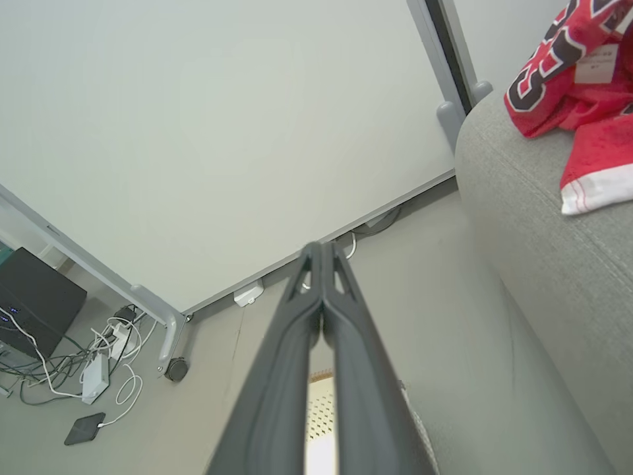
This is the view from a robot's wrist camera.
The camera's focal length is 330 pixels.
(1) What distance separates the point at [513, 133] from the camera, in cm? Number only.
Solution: 32.2
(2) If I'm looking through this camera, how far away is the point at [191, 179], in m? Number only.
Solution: 0.751
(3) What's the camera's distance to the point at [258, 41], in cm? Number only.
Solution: 59.3
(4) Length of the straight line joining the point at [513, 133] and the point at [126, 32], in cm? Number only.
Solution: 65.9
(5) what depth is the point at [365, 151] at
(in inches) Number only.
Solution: 28.7
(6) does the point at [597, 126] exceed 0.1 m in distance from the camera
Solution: yes
